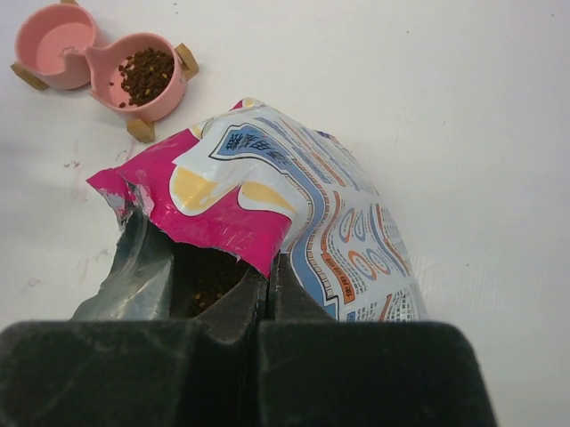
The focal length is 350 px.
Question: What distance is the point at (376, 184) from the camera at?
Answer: 18.7 in.

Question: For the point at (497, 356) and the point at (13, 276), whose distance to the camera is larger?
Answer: The point at (13, 276).

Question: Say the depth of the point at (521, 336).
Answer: 16.3 in.

